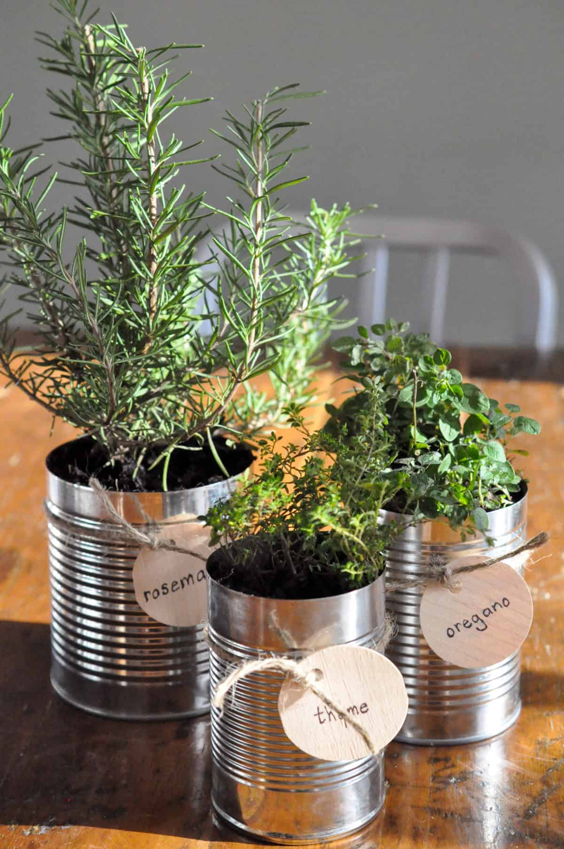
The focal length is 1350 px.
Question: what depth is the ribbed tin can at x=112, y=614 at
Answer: 62.1 cm

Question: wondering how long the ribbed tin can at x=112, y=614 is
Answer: 13.1 cm

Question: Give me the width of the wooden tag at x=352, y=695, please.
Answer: 5.1 cm

